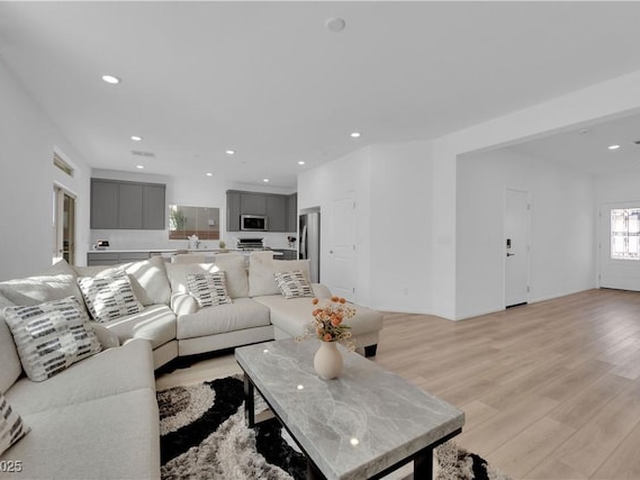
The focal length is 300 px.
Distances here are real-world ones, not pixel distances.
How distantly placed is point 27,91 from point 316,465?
4.08 meters

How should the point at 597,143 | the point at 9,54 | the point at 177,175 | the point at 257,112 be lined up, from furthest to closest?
the point at 177,175 > the point at 597,143 > the point at 257,112 > the point at 9,54

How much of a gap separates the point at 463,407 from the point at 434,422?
1.10 metres

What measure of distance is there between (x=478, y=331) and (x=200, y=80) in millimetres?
4146

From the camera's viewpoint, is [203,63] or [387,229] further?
[387,229]

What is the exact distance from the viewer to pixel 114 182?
5923 millimetres

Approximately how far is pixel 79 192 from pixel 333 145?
14.9 feet

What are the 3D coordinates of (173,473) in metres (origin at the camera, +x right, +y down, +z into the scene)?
(-0.71, 1.14, 1.43)

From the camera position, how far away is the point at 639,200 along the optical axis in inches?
244

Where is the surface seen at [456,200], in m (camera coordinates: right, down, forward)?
(1.90, -0.55, 4.14)

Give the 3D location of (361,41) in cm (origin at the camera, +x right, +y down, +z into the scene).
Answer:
(30, -145, 215)

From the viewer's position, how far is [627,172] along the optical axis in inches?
248

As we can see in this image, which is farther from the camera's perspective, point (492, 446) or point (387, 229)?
point (387, 229)

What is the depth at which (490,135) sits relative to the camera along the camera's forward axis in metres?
3.64

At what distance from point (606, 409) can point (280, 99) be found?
3.70 metres

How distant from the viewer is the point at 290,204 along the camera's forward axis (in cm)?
787

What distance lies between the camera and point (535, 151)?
4.95 metres

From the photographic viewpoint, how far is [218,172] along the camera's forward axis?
649 centimetres

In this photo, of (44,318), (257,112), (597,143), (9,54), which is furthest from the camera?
(597,143)

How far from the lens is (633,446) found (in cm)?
170

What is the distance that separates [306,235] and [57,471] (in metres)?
5.28

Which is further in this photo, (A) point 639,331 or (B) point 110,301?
(A) point 639,331

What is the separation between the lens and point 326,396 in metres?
1.39
